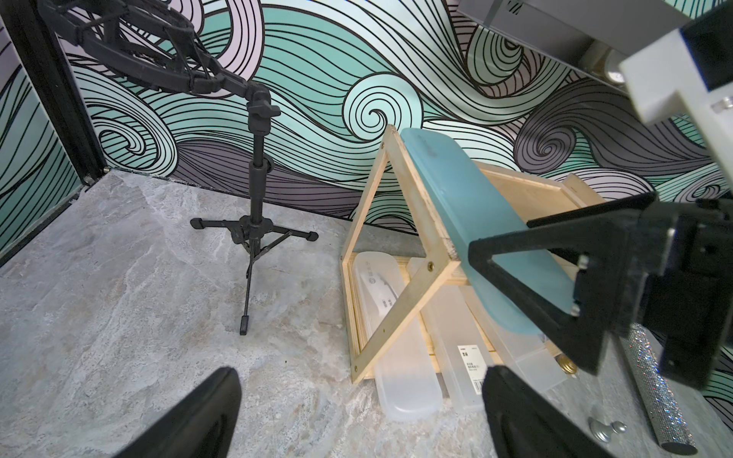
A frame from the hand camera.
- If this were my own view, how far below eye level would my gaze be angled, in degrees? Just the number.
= 41
